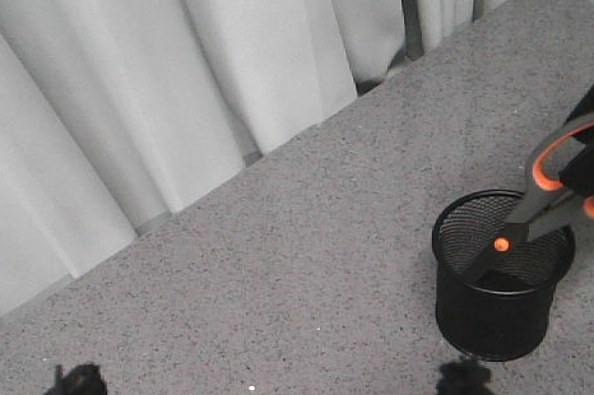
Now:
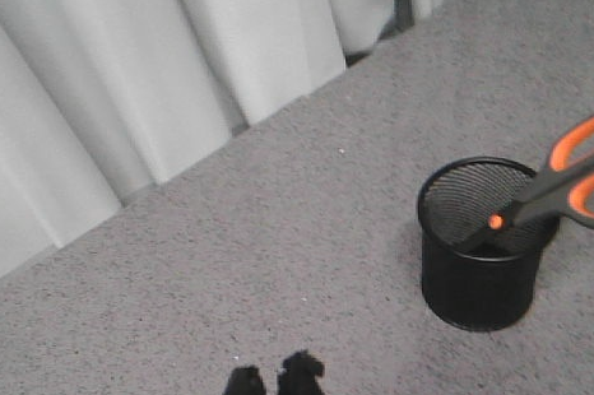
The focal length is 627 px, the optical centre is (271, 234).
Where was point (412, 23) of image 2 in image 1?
[422, 52]
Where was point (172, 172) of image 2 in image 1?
[186, 201]
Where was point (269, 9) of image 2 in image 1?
[281, 43]
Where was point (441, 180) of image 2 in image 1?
[455, 213]
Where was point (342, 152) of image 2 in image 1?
[354, 180]
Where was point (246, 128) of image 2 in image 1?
[259, 157]
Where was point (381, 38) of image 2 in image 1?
[392, 67]
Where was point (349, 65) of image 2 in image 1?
[361, 94]
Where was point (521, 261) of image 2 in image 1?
[536, 294]
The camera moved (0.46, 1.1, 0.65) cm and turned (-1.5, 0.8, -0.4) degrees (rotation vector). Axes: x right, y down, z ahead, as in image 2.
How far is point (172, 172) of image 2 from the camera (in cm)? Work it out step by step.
Match in image 1: (186, 201)
Lens distortion: small
Without the rotation = (186, 201) rotated by (1.5, -0.8, 0.4) degrees = (177, 184)
Parallax in y = 184 - 172 = 12 px
Pixels from centre = 184 - 234 = -50 px
Depth = (focal length * move down - pixels from centre * move ahead) / parallax = (627 * 1.1 - (-50) * 0.65) / 12 = (689.7 - (-32.5)) / 12 = 722.2 / 12 = 60.2 cm
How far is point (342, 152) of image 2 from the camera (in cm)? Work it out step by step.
Match in image 1: (354, 180)
Lens distortion: small
Without the rotation = (354, 180) rotated by (1.5, -0.8, 0.4) degrees = (346, 164)
Parallax in y = 164 - 152 = 12 px
Pixels from centre = 164 - 234 = -70 px
Depth = (focal length * move down - pixels from centre * move ahead) / parallax = (627 * 1.1 - (-70) * 0.65) / 12 = (689.7 - (-45.5)) / 12 = 735.2 / 12 = 61.3 cm
